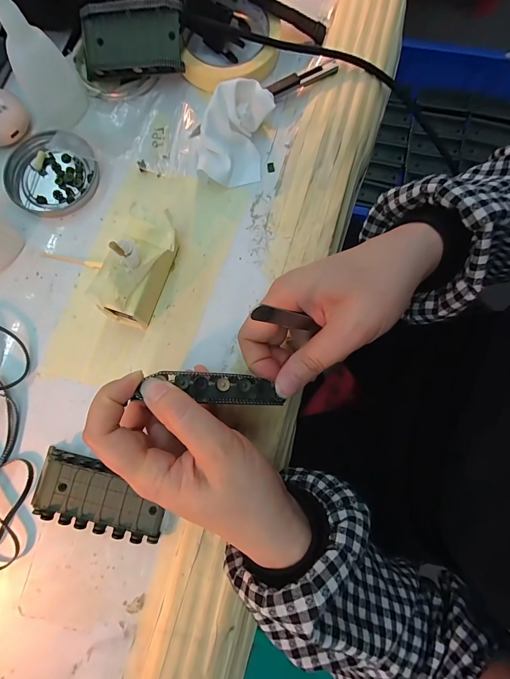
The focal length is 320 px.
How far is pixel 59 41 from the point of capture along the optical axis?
0.321 m

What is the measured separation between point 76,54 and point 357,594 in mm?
489

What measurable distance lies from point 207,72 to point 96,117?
10.9cm

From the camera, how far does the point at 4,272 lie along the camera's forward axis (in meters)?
0.258

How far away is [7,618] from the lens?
7.83 inches

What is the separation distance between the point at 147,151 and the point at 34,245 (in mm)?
126

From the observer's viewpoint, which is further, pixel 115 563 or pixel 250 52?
pixel 250 52

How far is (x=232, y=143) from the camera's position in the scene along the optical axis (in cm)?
27.9

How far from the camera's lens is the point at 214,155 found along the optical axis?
0.271 meters

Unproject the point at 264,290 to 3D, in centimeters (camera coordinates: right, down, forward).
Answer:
(0.6, -3.9, 26.0)

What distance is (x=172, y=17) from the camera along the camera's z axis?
0.890 ft

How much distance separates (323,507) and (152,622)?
14.1 cm

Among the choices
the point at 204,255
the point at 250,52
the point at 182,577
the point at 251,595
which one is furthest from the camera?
the point at 250,52

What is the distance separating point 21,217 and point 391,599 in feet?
1.316

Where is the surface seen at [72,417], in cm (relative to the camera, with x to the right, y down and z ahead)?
(-14.1, 6.1, 23.3)

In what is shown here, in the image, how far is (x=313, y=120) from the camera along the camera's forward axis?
0.950ft

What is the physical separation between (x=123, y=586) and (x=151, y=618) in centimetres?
2.8

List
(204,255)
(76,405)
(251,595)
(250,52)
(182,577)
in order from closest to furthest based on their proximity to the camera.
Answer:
(251,595), (182,577), (76,405), (204,255), (250,52)

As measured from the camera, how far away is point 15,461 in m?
0.223

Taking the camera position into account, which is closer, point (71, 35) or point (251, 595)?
point (251, 595)

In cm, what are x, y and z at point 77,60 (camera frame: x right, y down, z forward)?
(-16.6, -25.9, 30.2)

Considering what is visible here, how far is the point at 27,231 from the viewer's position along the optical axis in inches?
10.58

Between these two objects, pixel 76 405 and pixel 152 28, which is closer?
pixel 76 405
